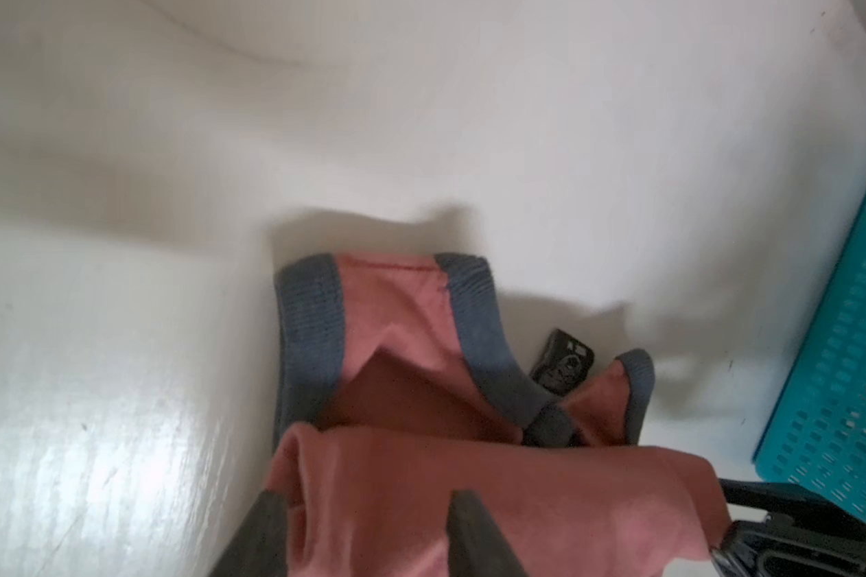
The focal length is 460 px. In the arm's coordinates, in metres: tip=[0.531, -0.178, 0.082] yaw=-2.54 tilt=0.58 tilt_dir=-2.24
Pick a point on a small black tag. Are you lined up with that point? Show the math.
Small black tag: at (560, 372)
Going straight down, the gripper lands at: (258, 375)
Error right in the picture ≈ 0.138 m
Error up in the picture ≈ -0.035 m
Picture right, in the arm's axes = (cos(yaw), sin(yaw)) = (cos(-2.54), sin(-2.54)) = (-0.824, -0.566)
Picture up, in the arm's axes = (-sin(yaw), cos(yaw)) = (0.566, -0.824)
Move = error right * picture right + error up * picture up = 0.138 * (-0.824, -0.566) + (-0.035) * (0.566, -0.824) = (-0.134, -0.049) m
Target = tip + move = (0.531, -0.178) + (-0.134, -0.049) = (0.397, -0.227) m
Length of the move = sqrt((-0.134)^2 + (-0.049)^2) = 0.143 m
Lined up (within 0.02 m)? 0.143 >= 0.02, so no
